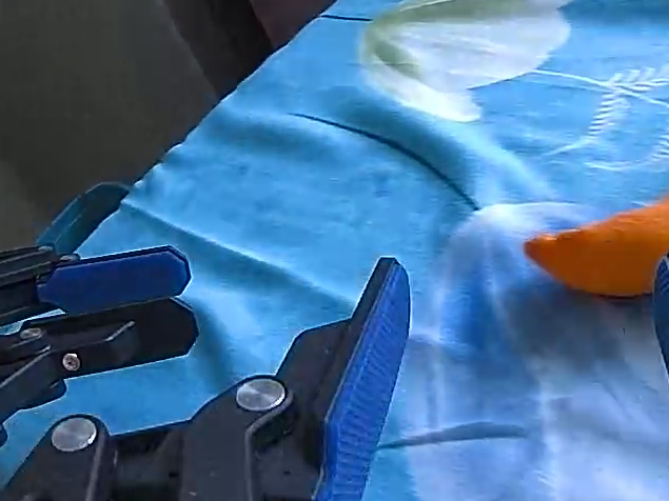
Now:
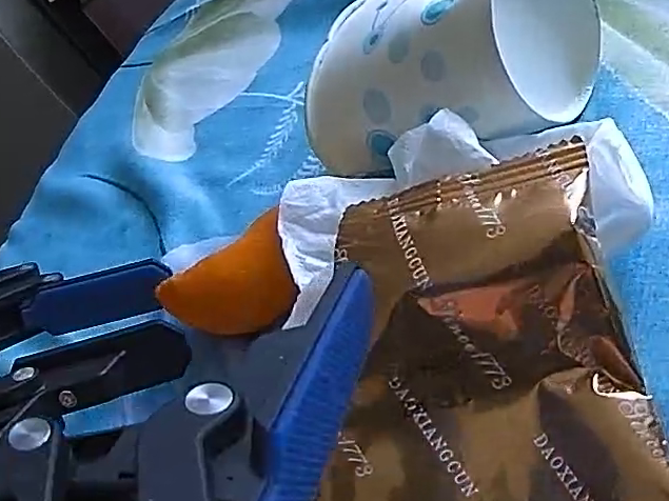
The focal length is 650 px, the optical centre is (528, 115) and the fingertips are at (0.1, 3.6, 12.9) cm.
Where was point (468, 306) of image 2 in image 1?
out of view
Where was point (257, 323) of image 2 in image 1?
[654, 285]
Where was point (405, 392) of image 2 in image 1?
out of view
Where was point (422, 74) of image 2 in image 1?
out of view
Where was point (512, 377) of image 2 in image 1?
out of view
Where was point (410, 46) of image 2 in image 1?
out of view
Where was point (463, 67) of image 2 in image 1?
out of view
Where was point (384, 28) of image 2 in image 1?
out of view
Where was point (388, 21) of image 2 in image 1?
out of view
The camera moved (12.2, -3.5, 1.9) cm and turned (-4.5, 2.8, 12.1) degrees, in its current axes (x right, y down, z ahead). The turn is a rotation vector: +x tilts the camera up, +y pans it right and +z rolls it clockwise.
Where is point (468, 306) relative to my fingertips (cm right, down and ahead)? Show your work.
Match in image 1: out of view, so can't triangulate
Depth ≈ 12.9 cm
Right of the camera = (x − centre x) × depth / focal length = (468 − 528) × 12.9 / 650 = -1.2 cm
Down from the camera = (y − centre y) × depth / focal length = (306 − 115) × 12.9 / 650 = 3.8 cm
From the fingertips = (right, down, depth) − fingertips = (-1.2, 3.8, 12.9) − (0.1, 3.6, 12.9) = (-1.3, 0.2, 0.0) cm
Between the fingers? yes
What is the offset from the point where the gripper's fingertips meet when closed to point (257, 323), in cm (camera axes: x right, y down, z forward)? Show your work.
Match in image 1: (654, 285)
Lens distortion: too large to triangulate
Depth ≈ 17.8 cm
Right of the camera ≈ -8.3 cm
Down from the camera ≈ 6.3 cm
From the fingertips = (right, down, depth) − fingertips = (-8.3, 6.3, 17.8) − (0.1, 3.6, 12.9) = (-8.4, 2.7, 4.9) cm
Between the fingers? no
